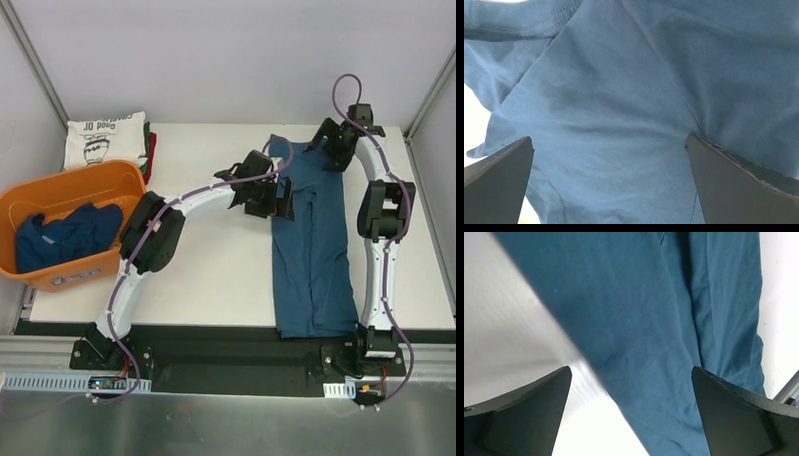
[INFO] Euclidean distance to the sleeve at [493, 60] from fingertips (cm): 10
